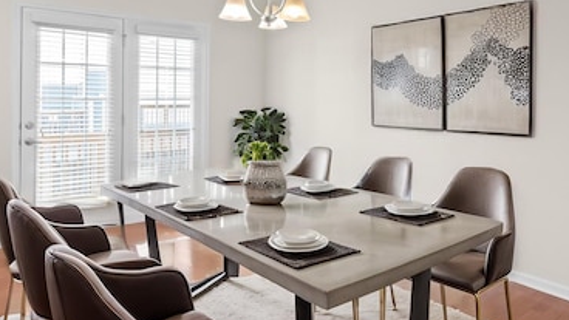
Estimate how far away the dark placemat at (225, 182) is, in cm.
289.7
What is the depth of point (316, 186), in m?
2.62
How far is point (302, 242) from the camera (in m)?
1.58
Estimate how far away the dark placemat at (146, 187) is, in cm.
263.8
